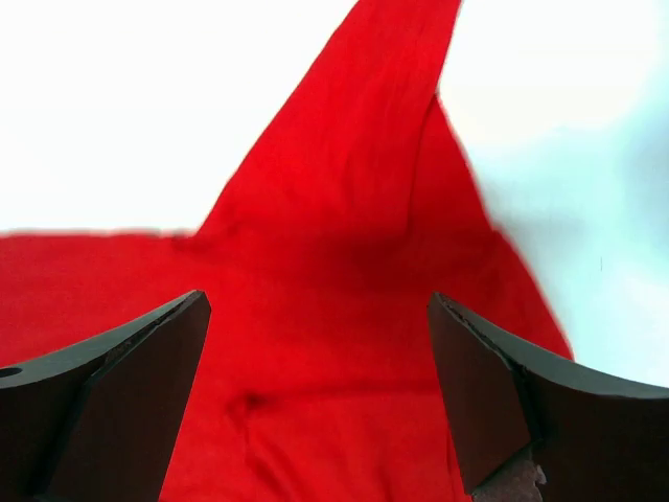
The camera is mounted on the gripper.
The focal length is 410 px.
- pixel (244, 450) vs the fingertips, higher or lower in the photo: Lower.
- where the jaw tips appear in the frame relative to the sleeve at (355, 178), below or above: Below.
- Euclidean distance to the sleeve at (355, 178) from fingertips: 4.0 in.
